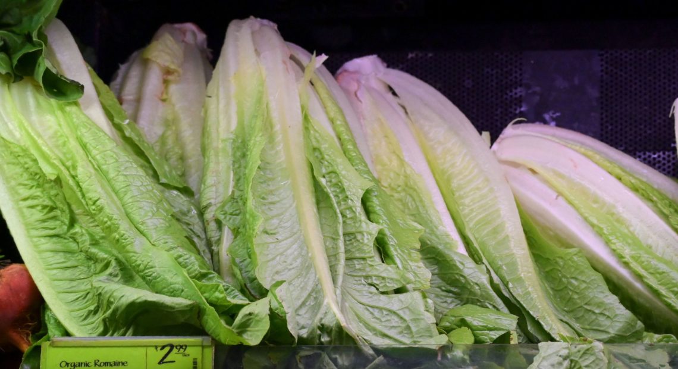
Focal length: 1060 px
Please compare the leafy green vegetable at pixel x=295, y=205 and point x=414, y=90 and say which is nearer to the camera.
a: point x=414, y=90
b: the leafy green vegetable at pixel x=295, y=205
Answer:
b: the leafy green vegetable at pixel x=295, y=205
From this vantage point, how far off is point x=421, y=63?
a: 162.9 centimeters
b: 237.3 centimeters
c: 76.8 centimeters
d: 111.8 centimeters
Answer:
d: 111.8 centimeters
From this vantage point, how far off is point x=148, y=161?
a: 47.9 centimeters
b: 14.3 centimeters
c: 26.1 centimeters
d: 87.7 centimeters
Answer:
d: 87.7 centimeters
